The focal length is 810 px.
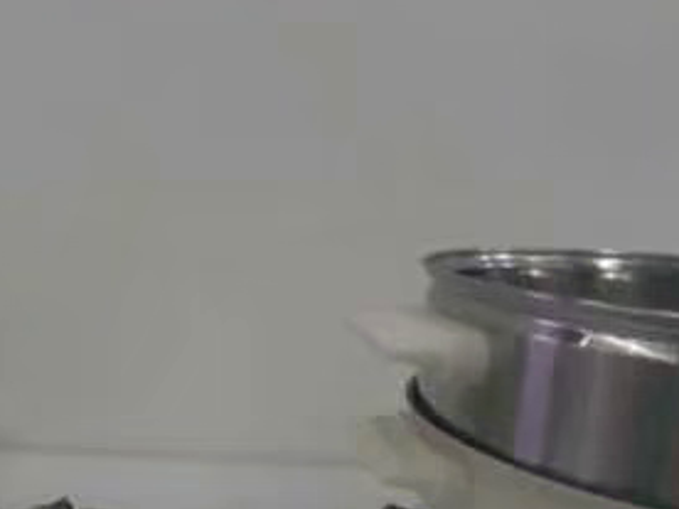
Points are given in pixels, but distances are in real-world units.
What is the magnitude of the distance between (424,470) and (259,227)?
0.367m

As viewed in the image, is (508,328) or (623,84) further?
(623,84)

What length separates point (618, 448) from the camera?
318 mm

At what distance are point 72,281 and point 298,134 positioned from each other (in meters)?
0.229

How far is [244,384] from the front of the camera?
705 mm

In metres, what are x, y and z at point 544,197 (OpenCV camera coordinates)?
(0.170, -0.046, 0.732)

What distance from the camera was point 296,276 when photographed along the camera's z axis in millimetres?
703

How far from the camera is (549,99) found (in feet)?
2.377

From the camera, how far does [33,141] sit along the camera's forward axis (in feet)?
2.144

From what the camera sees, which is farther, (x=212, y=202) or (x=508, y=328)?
(x=212, y=202)

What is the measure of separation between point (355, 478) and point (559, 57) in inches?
15.31

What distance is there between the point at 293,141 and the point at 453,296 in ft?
1.116

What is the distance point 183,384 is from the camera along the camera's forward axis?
2.284 feet

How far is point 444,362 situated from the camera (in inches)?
13.82

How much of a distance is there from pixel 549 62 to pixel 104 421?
486mm

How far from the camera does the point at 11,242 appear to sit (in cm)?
65.8

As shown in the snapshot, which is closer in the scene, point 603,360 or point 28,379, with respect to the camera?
point 603,360

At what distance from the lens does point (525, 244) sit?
734 mm

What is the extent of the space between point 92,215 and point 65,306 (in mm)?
82

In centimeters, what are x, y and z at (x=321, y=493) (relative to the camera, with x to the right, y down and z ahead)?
(-1.5, 19.3, 64.9)

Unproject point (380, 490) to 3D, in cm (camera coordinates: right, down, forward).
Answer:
(3.2, 19.5, 66.9)

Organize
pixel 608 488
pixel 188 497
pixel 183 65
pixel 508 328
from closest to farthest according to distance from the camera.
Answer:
1. pixel 608 488
2. pixel 508 328
3. pixel 188 497
4. pixel 183 65

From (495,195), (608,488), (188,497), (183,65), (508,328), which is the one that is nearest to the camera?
(608,488)
